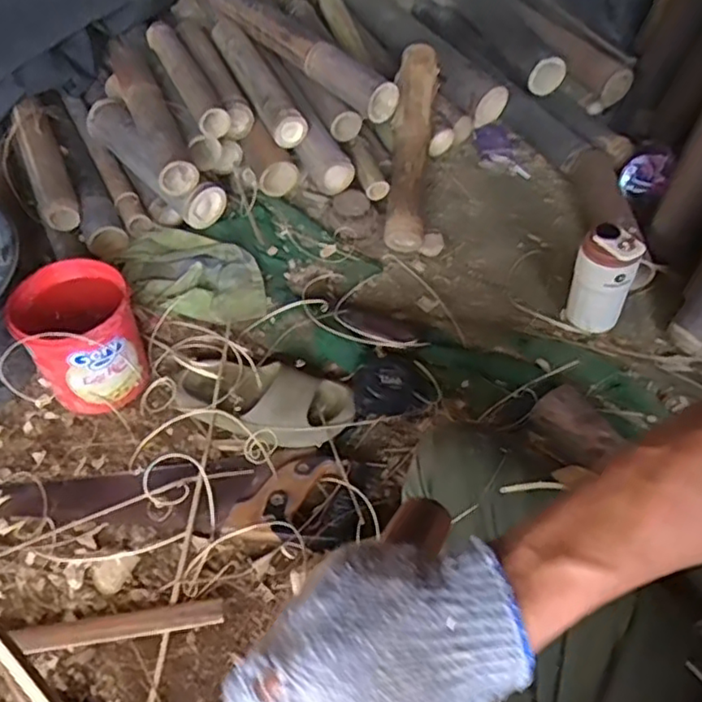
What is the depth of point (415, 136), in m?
1.040
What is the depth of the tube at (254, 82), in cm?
110.5
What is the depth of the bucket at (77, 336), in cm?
83.7
